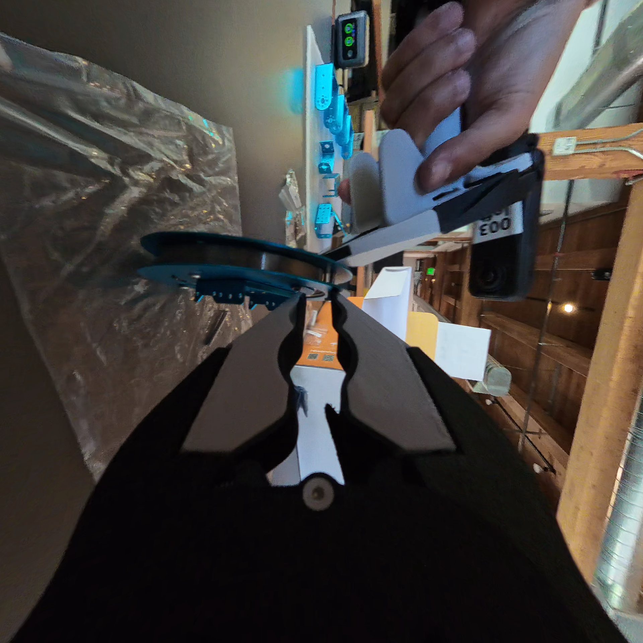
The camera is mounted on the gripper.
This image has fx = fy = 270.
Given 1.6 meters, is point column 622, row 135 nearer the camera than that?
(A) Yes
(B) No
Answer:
(B)
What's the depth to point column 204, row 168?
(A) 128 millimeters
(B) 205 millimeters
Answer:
(B)
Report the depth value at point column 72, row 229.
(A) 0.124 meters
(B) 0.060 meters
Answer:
(A)
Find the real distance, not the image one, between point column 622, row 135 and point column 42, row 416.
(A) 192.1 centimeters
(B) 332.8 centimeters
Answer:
(B)
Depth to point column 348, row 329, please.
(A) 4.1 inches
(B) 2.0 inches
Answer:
(A)
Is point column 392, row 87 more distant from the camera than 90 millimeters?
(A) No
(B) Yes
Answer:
(B)
